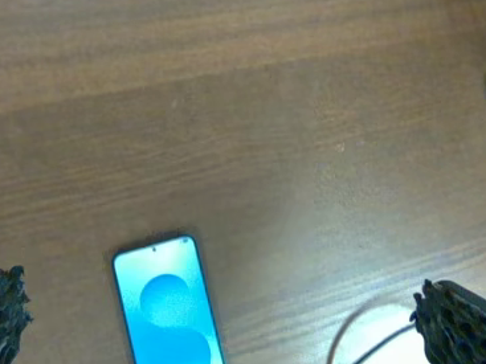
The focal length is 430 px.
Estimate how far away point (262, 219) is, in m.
0.422
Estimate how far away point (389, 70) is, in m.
0.496
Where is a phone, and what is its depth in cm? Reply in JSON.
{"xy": [174, 340], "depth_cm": 37.1}
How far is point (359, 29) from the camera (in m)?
0.491
